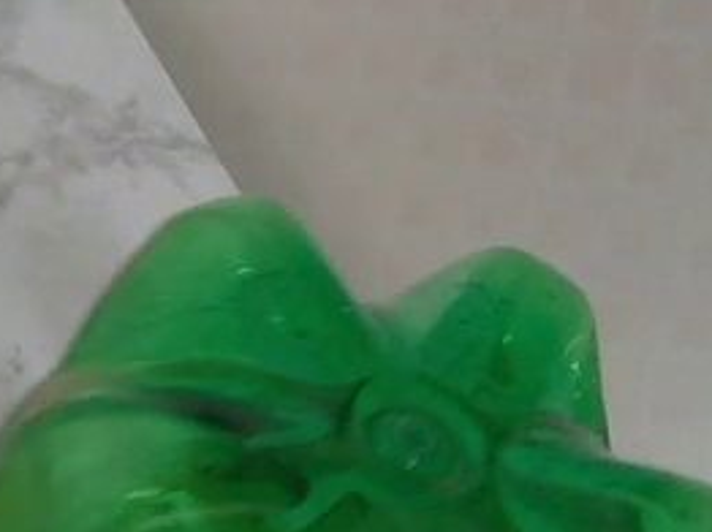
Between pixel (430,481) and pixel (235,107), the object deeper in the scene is pixel (235,107).
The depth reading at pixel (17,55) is 62.1 cm.
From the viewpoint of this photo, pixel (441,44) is 72.3 cm away.
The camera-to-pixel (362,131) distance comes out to 75.5 cm.
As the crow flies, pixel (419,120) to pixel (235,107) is 15.1 cm.
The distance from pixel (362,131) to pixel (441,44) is 8.4 cm.
